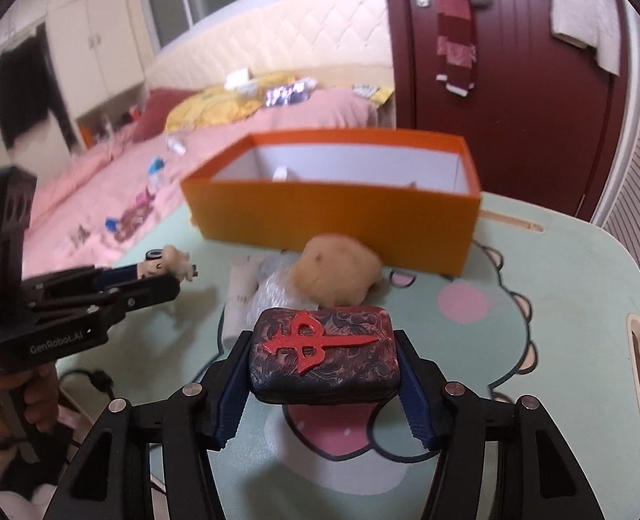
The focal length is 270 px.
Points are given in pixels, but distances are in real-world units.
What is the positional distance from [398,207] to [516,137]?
2.709 ft

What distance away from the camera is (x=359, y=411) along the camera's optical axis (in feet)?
0.407

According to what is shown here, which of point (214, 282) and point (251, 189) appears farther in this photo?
point (214, 282)

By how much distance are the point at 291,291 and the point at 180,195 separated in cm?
42.3

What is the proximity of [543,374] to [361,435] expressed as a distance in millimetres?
119

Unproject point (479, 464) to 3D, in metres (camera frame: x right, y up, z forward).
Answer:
(0.038, -0.048, 0.042)

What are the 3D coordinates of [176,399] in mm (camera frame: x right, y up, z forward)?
(-45, -43, 68)

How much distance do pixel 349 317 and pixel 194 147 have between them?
80.4 cm

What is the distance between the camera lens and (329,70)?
0.831 meters

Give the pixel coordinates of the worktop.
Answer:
(563, 318)

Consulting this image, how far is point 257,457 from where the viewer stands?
4.30 inches

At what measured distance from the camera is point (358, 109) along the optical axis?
680 mm

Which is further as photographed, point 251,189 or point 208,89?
point 208,89

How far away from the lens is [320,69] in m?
0.846

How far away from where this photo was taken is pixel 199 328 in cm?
17.6

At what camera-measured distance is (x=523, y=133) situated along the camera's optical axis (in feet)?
1.972

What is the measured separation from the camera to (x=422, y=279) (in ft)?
0.603

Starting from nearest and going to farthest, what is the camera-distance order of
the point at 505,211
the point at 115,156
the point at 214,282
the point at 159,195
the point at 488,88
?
the point at 214,282 → the point at 505,211 → the point at 159,195 → the point at 488,88 → the point at 115,156
